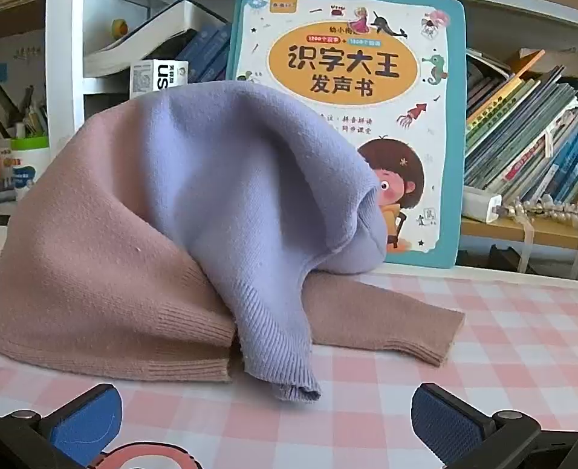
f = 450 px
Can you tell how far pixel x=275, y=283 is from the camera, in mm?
251 mm
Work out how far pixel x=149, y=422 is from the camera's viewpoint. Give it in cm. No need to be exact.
20 cm
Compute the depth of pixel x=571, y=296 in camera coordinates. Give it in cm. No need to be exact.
36 cm
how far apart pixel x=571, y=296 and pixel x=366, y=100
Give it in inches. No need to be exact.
11 in
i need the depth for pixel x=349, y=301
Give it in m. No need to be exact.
0.32 m
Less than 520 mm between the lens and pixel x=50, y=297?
Yes
